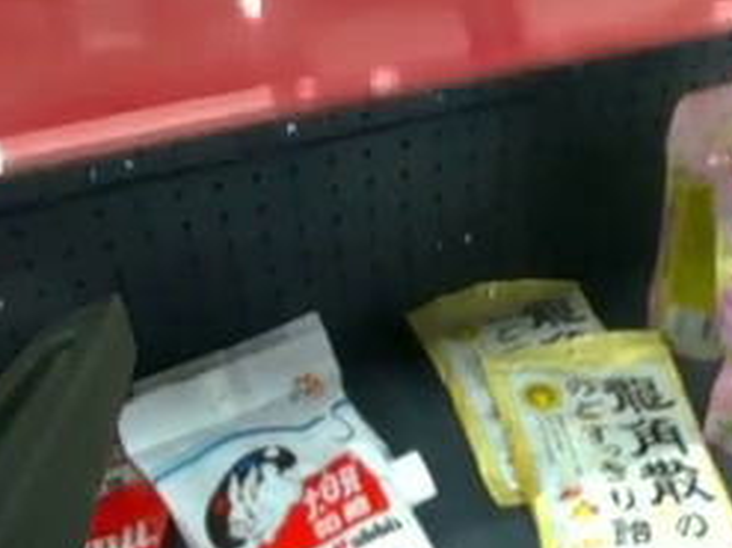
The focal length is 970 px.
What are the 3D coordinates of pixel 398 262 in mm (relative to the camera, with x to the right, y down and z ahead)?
(23, -6, 698)

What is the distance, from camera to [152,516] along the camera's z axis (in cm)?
54.8

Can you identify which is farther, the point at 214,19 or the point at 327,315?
the point at 327,315

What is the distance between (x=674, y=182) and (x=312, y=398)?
26.0 centimetres

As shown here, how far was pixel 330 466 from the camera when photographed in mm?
566

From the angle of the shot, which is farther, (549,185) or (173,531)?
(549,185)

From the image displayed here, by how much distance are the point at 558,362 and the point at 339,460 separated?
0.173m

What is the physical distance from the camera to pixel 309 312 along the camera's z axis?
69.7 cm

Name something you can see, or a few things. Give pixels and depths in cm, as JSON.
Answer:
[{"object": "snack bags", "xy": [620, 448], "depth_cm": 59.1}]

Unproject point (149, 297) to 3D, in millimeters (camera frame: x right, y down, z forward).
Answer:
(-141, 18, 649)

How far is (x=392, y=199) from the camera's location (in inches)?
26.29

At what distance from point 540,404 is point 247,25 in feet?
1.412

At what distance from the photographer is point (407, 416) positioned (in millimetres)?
650

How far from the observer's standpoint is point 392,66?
246 mm

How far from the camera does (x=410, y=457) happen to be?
590 millimetres

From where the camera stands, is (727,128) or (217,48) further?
(727,128)

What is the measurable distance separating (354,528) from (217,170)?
23.6 cm

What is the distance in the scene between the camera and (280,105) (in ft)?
0.782
